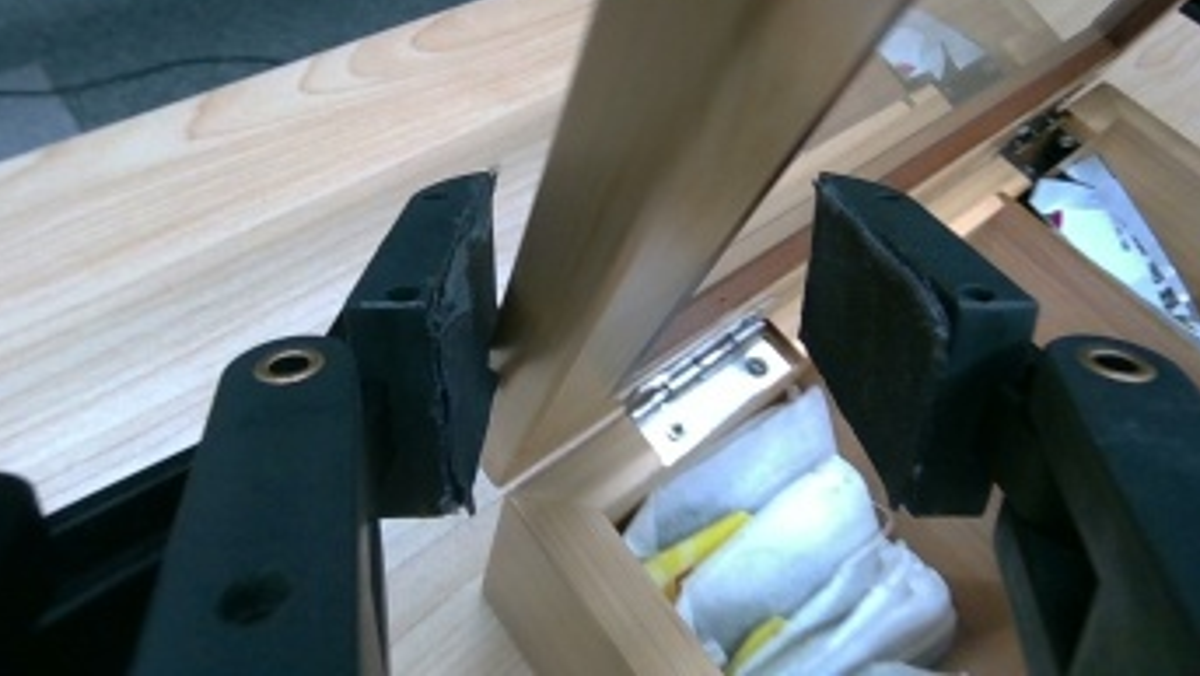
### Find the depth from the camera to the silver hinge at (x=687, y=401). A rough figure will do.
0.15 metres

